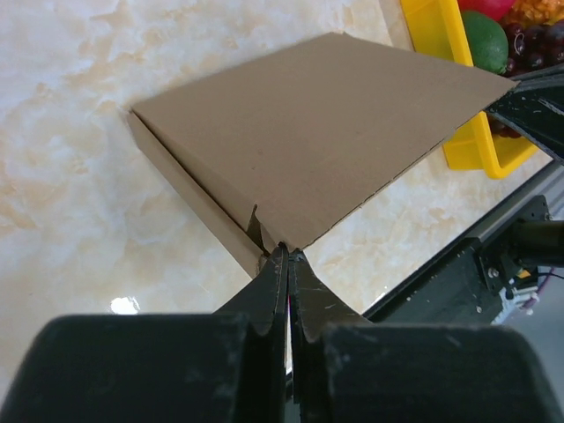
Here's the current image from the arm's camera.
(1) Which is nearer to us in this shot, the surface at 192,282 or the surface at 158,131?
Solution: Pretty sure it's the surface at 158,131.
(2) Determine whether the surface at 250,209 is positioned at a distance of less than 0.4 m from the camera. (yes/no)
Solution: Yes
(3) Which has the lower depth value, the surface at 328,261 or the surface at 14,312?
Solution: Closer: the surface at 14,312
(4) Which is more close to camera, the surface at 206,85 or the surface at 14,145?
Solution: The surface at 14,145 is nearer.
(5) What is the direct line distance between the surface at 206,85 and the surface at 192,282?
Solution: Close to 0.144 m.
